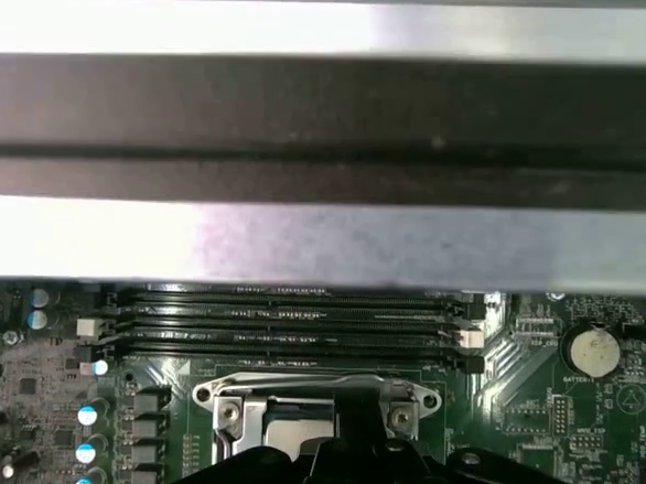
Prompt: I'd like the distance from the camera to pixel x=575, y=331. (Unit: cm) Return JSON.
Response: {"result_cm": 17.7}

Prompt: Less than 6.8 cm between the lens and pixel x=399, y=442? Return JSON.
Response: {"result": false}

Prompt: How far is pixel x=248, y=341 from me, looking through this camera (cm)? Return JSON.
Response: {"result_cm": 18.2}

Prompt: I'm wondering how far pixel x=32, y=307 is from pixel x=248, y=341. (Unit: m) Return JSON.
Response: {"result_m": 0.093}

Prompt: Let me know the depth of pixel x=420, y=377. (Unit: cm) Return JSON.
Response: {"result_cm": 18.0}

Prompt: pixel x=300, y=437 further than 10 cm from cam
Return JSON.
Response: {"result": true}

